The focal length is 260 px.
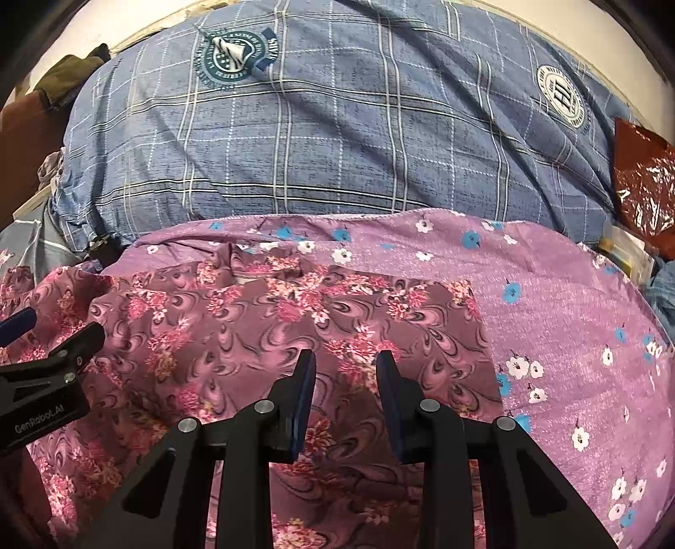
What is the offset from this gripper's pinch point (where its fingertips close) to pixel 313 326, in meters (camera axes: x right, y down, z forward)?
(-0.024, -0.007, 0.074)

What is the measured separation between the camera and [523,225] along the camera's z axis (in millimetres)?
298

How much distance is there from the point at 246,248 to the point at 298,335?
0.543 ft

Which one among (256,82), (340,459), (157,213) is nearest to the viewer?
(340,459)

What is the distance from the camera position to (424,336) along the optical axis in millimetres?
200

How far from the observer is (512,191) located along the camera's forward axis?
29.0 cm

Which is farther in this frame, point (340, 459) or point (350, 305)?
point (350, 305)

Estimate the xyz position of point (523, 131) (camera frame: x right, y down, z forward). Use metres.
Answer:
(0.260, -0.227, 0.251)

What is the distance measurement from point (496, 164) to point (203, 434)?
0.397 meters

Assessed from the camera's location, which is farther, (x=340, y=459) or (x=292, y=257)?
(x=292, y=257)

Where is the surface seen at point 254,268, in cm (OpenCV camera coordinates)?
(-9.9, -2.3, 27.8)

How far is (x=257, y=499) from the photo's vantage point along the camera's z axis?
1.58 inches

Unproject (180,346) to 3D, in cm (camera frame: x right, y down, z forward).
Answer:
(-13.2, 4.6, 17.8)

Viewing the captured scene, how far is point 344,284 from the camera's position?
25.7 cm

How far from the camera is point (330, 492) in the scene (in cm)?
11.3

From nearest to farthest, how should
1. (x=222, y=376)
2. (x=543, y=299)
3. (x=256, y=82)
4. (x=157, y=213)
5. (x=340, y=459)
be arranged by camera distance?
(x=340, y=459), (x=222, y=376), (x=543, y=299), (x=256, y=82), (x=157, y=213)

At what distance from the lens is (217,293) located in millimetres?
227

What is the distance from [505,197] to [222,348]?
382mm

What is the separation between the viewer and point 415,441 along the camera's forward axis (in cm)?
6.2

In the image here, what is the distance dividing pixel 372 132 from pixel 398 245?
0.146 metres

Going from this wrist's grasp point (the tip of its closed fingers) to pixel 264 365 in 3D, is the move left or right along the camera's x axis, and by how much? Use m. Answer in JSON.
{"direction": "left", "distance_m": 0.055}

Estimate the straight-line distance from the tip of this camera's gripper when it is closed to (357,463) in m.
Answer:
0.065

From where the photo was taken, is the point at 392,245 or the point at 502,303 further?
the point at 392,245

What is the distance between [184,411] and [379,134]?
0.343 metres

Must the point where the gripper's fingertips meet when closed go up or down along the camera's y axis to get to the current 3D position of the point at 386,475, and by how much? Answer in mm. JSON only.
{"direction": "down", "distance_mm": 69}

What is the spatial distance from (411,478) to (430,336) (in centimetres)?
11.3

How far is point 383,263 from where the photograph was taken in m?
0.278
